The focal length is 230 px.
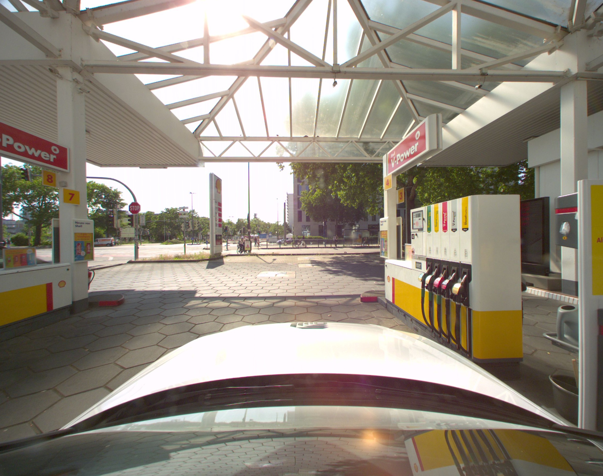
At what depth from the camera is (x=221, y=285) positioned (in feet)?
23.6

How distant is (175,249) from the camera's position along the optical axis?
31.8 m

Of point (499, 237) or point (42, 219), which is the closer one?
point (499, 237)

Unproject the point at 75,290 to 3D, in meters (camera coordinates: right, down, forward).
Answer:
(-4.63, 1.06, 4.54)

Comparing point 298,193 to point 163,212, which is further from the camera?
point 163,212

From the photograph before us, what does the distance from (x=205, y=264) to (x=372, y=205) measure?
2127 cm

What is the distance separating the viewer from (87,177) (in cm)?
483

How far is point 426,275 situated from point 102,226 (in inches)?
2681

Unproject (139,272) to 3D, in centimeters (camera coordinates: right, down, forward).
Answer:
(-751, 161, 1020)

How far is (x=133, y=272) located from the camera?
34.3 feet

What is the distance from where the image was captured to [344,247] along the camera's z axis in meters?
31.6

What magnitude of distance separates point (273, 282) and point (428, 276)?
5483mm

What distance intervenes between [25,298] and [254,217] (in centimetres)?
4514

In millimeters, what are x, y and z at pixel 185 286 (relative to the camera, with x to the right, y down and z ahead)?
(-3772, 1550, 7091)

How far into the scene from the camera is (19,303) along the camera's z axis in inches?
140

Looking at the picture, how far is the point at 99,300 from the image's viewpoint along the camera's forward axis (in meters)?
5.13

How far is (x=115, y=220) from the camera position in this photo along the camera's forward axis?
56951mm

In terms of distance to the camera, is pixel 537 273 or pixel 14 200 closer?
pixel 537 273

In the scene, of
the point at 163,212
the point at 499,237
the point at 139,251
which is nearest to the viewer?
the point at 499,237

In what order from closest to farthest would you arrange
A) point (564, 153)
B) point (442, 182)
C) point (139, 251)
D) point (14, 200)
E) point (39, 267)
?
point (39, 267), point (564, 153), point (442, 182), point (139, 251), point (14, 200)

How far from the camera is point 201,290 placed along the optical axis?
20.9ft

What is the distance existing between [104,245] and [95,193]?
55.6 ft

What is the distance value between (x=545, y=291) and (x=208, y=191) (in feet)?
56.7
